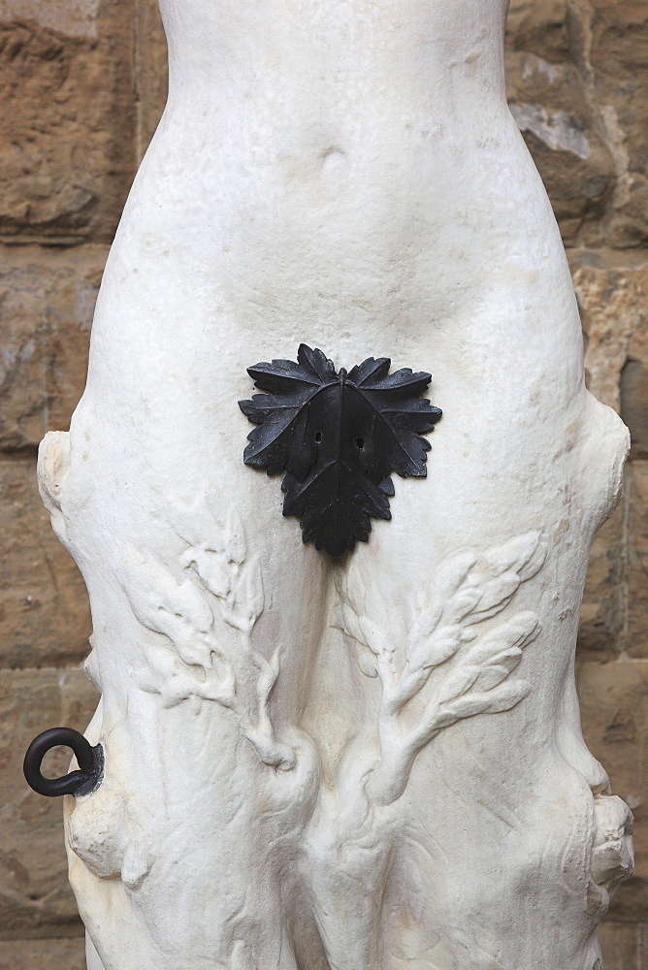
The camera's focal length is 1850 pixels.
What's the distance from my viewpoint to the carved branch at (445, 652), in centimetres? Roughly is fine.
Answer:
167
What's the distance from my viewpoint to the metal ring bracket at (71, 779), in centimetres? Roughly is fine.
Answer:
173
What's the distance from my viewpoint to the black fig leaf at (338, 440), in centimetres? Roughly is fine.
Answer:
170
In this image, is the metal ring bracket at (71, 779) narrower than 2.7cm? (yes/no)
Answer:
No
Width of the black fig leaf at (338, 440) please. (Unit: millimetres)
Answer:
184
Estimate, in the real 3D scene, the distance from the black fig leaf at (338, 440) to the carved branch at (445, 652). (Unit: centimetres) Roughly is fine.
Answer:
22
